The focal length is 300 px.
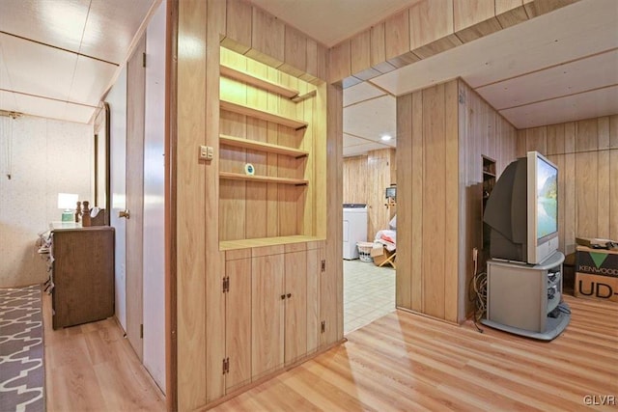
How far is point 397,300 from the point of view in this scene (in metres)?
3.51

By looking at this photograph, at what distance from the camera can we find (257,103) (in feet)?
8.00

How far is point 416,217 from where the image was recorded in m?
3.35

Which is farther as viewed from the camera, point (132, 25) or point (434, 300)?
point (434, 300)

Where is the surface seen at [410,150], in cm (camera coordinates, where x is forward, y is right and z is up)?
(340, 116, 64)

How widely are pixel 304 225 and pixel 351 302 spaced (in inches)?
64.1

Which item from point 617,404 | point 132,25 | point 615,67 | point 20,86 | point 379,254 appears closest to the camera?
point 617,404

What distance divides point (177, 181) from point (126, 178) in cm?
130

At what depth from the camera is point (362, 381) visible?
2021 mm

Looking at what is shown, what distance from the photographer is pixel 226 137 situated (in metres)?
2.03

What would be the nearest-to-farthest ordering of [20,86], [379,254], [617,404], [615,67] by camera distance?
[617,404] → [615,67] → [20,86] → [379,254]

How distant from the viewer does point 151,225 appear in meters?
1.97

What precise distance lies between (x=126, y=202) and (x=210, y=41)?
5.43 ft

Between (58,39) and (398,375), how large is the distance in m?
3.62

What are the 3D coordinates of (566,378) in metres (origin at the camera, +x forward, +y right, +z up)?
(2.06, 1.77, -1.19)

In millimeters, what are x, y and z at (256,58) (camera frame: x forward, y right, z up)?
(2137, -375, 1053)

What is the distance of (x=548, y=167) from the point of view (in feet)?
10.4

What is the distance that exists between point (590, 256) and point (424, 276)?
2.37 meters

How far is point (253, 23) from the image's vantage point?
2.00 m

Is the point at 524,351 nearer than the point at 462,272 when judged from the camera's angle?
Yes

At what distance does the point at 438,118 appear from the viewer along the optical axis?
315 centimetres

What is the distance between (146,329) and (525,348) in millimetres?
3011
